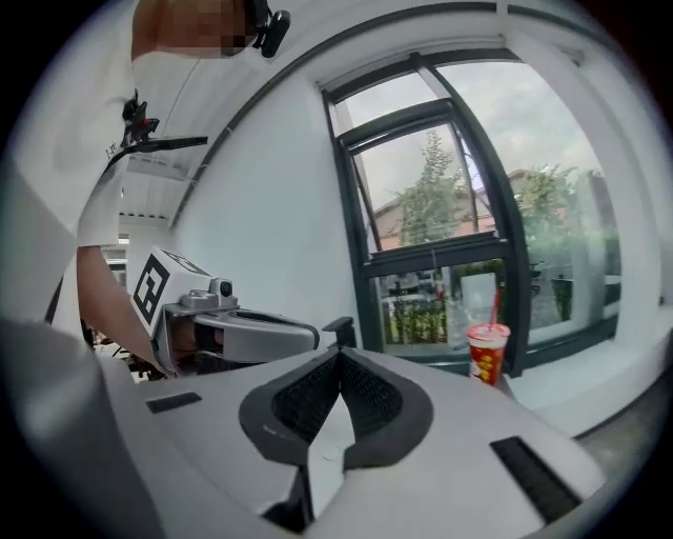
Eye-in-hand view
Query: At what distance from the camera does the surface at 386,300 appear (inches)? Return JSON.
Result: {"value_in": 37}
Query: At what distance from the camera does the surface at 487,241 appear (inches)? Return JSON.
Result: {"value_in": 21}
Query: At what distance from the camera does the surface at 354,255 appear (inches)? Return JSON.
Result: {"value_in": 32}
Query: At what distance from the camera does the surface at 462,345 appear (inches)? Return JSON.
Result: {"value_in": 29}
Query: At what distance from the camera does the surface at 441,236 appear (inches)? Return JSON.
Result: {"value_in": 28}
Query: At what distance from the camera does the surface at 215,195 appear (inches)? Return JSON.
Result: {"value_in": 47}
